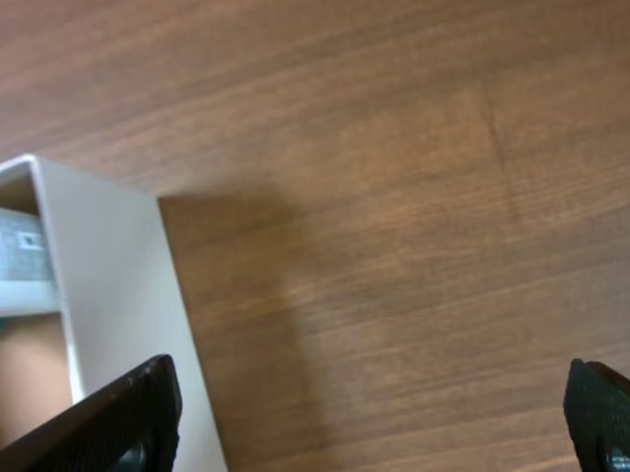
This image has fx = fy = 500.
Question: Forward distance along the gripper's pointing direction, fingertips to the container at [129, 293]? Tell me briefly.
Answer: That'd be 0.140m.

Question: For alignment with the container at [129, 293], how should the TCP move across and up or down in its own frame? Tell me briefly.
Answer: Move 0.133m to the left and 0.080m down.

